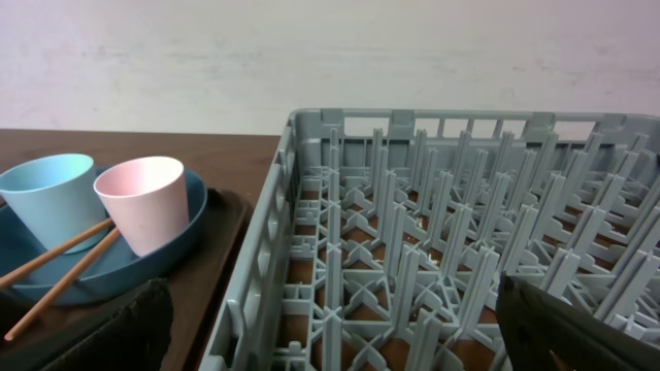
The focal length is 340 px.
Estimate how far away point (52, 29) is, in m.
0.54
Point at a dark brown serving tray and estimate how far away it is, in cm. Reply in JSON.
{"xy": [198, 278], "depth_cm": 31.2}
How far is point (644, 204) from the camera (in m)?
0.38
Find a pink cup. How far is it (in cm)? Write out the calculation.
Location: (152, 211)
Opposite edges: (114, 220), (184, 178)
Apparent size = √((184 - 114)² + (220 - 178)²) = 82 px
Real size ≈ 6.9 cm
Depth = focal length · real size / apparent size = 340 · 6.9 / 82 = 28.6 cm
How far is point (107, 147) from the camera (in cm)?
56.5
